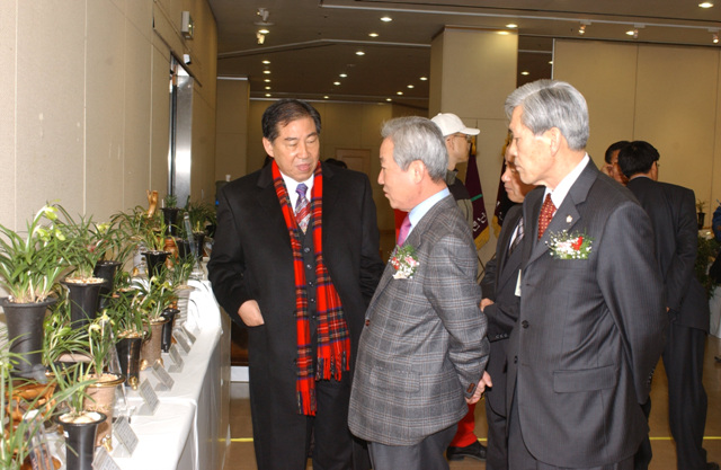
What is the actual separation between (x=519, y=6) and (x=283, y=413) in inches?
291

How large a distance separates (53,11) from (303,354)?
1.60 metres

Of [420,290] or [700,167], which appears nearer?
[420,290]

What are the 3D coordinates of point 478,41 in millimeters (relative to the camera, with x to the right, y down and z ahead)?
(1669, -2747, 9984)

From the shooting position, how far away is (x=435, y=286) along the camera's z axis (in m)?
2.13

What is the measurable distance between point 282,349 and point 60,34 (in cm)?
151

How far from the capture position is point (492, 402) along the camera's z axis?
2848mm

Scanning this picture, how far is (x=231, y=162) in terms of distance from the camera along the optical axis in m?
17.0

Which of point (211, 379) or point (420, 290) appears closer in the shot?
point (420, 290)

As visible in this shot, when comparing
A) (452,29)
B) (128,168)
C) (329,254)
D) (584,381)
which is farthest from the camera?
(452,29)

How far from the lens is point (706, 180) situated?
1057 cm

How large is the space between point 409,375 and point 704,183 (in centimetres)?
985

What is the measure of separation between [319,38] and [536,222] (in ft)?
32.3

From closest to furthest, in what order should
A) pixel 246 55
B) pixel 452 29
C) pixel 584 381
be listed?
1. pixel 584 381
2. pixel 452 29
3. pixel 246 55

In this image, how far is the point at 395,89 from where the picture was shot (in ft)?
58.5

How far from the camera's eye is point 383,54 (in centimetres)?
1273

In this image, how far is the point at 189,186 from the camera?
7.46 m

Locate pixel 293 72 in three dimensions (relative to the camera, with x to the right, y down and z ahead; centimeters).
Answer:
(-146, -353, 1533)

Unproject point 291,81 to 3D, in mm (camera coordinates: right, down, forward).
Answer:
(-1651, -3651, 16781)

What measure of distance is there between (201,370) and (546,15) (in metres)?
7.96

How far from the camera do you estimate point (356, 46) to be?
1206cm

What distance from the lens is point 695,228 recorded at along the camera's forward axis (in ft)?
12.6

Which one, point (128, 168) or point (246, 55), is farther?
point (246, 55)
